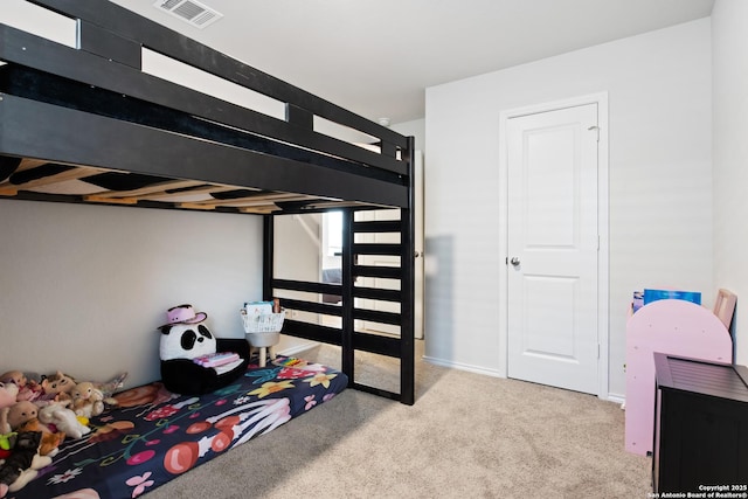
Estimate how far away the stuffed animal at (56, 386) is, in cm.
187.2
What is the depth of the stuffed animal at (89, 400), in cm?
190.2
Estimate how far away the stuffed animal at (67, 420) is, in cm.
170.9
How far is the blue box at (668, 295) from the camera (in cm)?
200.2
